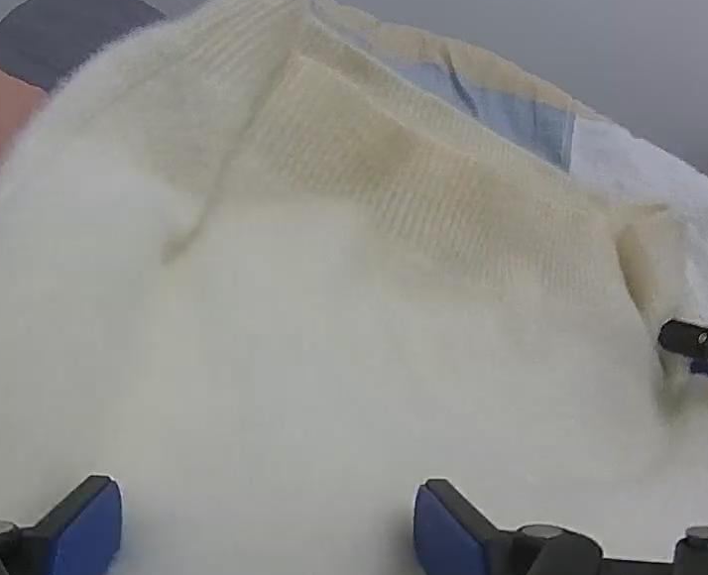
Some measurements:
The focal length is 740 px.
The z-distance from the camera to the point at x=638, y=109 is 47 inches.
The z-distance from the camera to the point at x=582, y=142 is 24 inches.
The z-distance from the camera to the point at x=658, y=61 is 44 inches.
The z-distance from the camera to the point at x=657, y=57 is 44 inches.
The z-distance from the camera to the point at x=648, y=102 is 46 inches.
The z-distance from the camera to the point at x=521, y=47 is 44 inches.
